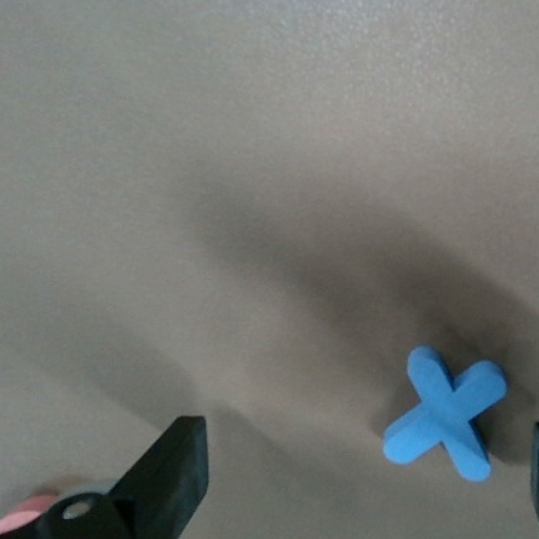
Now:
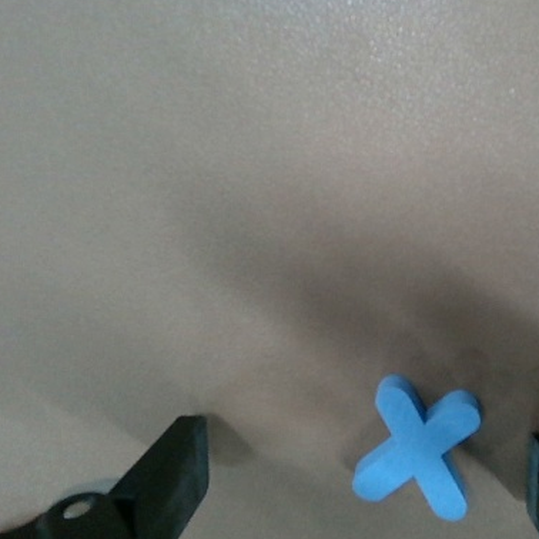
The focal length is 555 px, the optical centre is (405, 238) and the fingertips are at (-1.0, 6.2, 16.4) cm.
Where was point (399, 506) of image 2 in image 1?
[427, 468]
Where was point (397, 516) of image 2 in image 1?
[424, 478]
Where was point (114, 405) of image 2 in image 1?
[119, 384]
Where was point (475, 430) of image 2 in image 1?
[501, 397]
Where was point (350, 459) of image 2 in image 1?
[379, 425]
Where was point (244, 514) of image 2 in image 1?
[275, 477]
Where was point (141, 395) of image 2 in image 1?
[149, 375]
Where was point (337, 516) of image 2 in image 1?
[366, 478]
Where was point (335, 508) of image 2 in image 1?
[365, 470]
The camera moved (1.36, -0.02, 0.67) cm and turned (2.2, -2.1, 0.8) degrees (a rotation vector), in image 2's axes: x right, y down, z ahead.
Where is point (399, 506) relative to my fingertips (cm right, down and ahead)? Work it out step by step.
Match in image 1: (427, 468)
Lens distortion: small
Corrected for the turn = (427, 468) rotated by (-2.2, 2.1, -0.8) degrees = (451, 493)
Disparity in x = 451 - 399 = 52 px
Pixels from centre = 451 - 405 = 46 px
Depth = (focal length × move right - pixels from centre × move ahead) / disparity = (555 × 1.36 - 46 × 0.67) / 52 = (754.8 - 30.82) / 52 = 723.98 / 52 = 13.9 cm
Right of the camera = (x - centre x) × depth / focal length = (399 - 405) × 13.9 / 555 = -0.2 cm
Down from the camera = (y - centre y) × depth / focal length = (506 - 238) × 13.9 / 555 = 6.7 cm
Offset = (right, down, depth) - fingertips = (-0.2, 6.7, 13.9) - (-1.0, 6.2, 16.4) = (0.8, 0.5, -2.5) cm
Would closing now pinch that exact spot? maybe
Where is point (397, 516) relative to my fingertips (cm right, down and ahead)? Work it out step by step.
Match in image 1: (424, 478)
Lens distortion: small
Corrected for the turn = (424, 478) rotated by (-2.2, 2.1, -0.8) degrees = (448, 504)
Disparity in x = 448 - 397 = 51 px
Pixels from centre = 448 - 405 = 43 px
Depth = (focal length × move right - pixels from centre × move ahead) / disparity = (555 × 1.36 - 43 × 0.67) / 51 = (754.8 - 28.81) / 51 = 725.99 / 51 = 14.2 cm
Right of the camera = (x - centre x) × depth / focal length = (397 - 405) × 14.2 / 555 = -0.2 cm
Down from the camera = (y - centre y) × depth / focal length = (516 - 238) × 14.2 / 555 = 7.1 cm
Offset = (right, down, depth) - fingertips = (-0.2, 7.1, 14.2) - (-1.0, 6.2, 16.4) = (0.8, 0.9, -2.2) cm
Would closing now pinch that exact spot? yes
